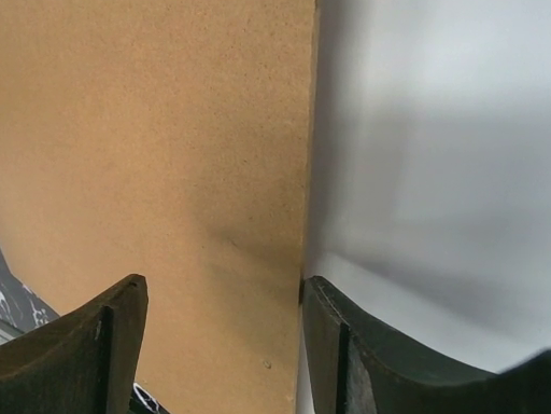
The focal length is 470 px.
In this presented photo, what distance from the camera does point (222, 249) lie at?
17.6 centimetres

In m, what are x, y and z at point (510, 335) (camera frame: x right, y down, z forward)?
(0.072, 0.040, 0.146)

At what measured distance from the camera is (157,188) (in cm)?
18.6

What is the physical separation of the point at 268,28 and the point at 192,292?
0.122 metres

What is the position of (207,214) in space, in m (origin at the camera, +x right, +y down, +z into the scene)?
(-0.026, 0.003, 0.173)

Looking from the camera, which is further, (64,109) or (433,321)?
(64,109)

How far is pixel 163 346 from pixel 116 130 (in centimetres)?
12.2

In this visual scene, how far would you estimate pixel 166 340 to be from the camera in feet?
0.790

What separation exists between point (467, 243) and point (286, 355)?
8.0cm

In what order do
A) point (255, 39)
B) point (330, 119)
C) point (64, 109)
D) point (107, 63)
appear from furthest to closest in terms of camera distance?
point (64, 109), point (107, 63), point (330, 119), point (255, 39)

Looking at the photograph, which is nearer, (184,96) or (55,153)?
(184,96)

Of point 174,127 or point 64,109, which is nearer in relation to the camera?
point 174,127

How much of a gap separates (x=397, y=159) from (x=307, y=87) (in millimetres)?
38

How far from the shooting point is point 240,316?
0.188 m

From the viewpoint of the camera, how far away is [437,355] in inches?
3.25

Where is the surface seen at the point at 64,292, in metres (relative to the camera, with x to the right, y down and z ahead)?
(-0.150, 0.060, 0.318)

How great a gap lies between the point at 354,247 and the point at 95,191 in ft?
0.425

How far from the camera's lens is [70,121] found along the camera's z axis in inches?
8.18

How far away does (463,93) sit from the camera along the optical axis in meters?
0.124

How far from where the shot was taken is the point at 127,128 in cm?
18.2

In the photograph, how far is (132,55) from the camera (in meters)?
0.161

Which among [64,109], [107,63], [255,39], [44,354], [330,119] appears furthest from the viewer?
[64,109]

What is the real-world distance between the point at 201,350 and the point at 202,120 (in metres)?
0.120
